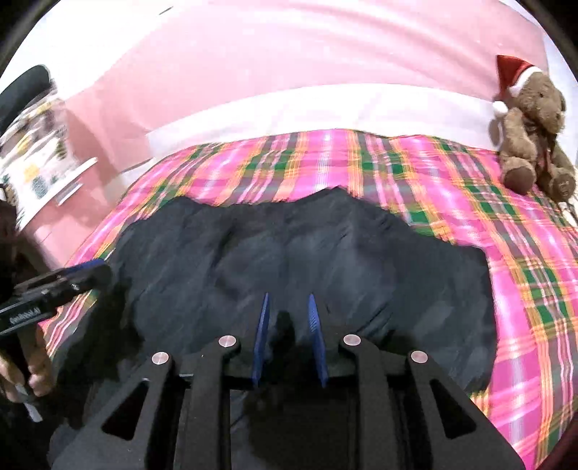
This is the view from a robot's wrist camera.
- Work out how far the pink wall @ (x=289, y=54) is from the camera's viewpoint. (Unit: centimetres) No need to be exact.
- About 49 cm.
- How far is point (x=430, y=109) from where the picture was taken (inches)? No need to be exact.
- About 19 in.
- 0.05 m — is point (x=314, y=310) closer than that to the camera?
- No.
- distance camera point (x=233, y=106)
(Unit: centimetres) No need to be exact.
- About 65 cm.
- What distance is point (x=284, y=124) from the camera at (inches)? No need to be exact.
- About 26 in.
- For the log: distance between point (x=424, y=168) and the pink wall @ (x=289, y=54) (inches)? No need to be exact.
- About 20 in.
